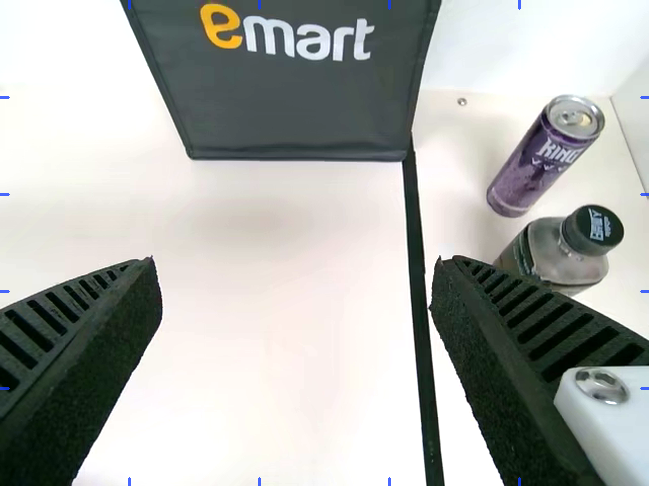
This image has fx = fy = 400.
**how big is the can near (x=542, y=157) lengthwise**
Around 15.7 centimeters

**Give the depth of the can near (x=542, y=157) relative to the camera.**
Around 40.0 centimeters

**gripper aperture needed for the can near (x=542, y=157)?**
Around 5.6 centimeters

